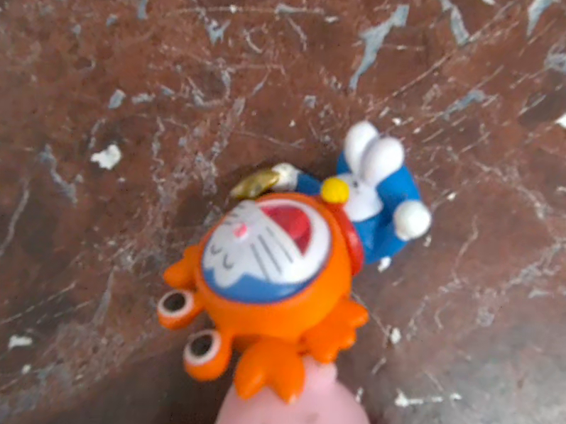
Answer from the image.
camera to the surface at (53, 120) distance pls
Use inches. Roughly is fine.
4in.

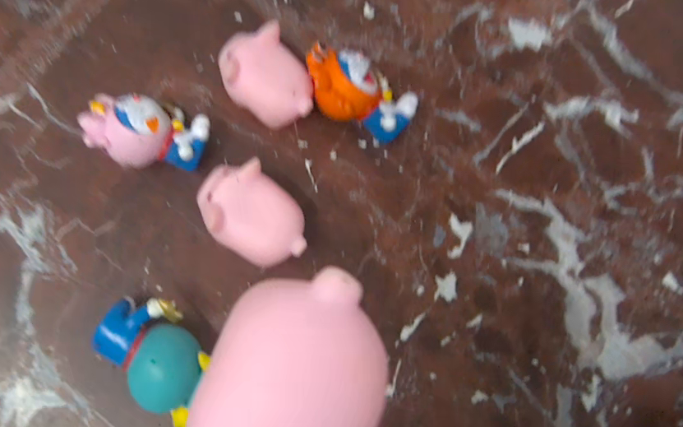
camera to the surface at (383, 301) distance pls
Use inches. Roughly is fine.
10in.

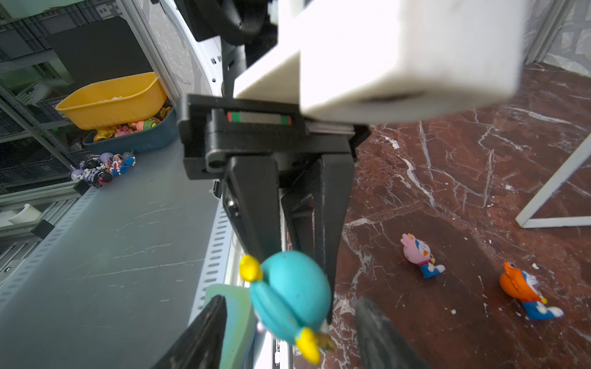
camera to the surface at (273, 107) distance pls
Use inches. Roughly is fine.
4in.

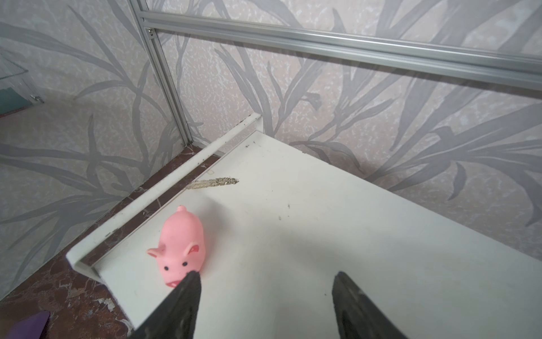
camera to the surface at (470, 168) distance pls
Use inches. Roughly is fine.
15in.

